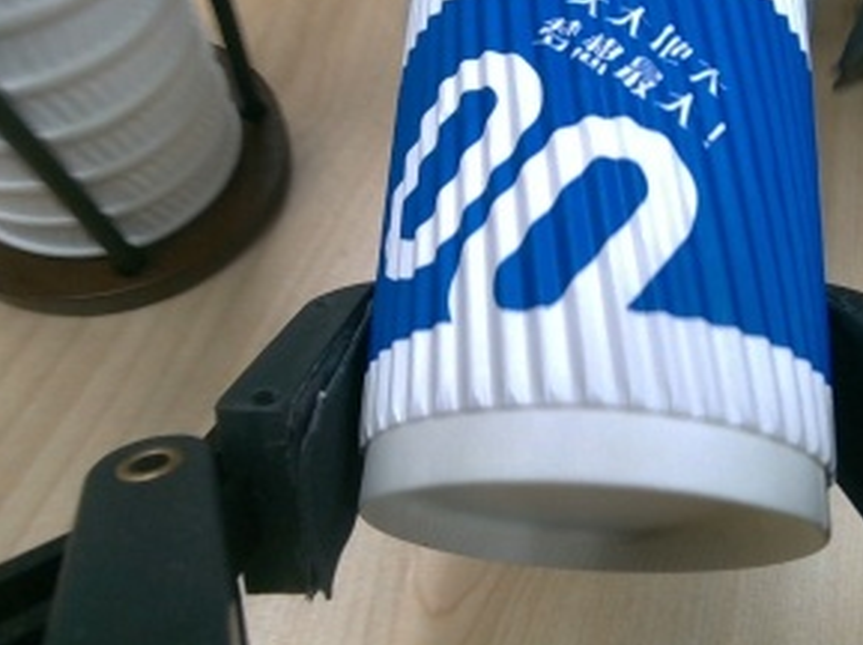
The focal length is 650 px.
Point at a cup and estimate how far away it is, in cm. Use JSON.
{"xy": [595, 425], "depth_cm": 5.4}
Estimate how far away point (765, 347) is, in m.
0.061
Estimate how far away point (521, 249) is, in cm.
6.1
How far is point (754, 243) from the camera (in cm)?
6.3
